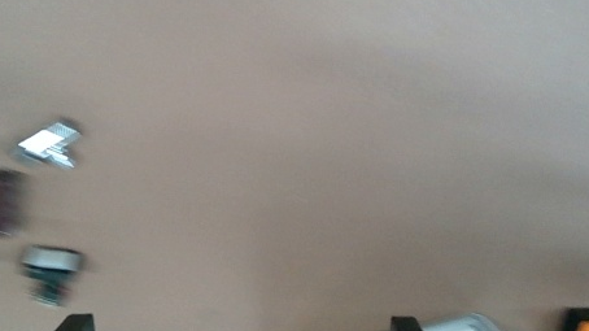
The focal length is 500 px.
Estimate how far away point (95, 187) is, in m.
0.508
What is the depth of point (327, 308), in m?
0.610
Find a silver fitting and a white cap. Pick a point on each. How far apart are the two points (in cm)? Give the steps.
Silver fitting: pixel (51, 143), depth ≈ 47.4 cm
White cap: pixel (53, 266), depth ≈ 50.1 cm
Difference across the image ≈ 12.3 cm
Depth difference = 50.1 - 47.4 = 2.7 cm
Total distance = sqrt(difference across the image^2 + depth difference^2) = sqrt(12.3^2 + 2.7^2) = 12.6 cm
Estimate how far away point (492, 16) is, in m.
0.516
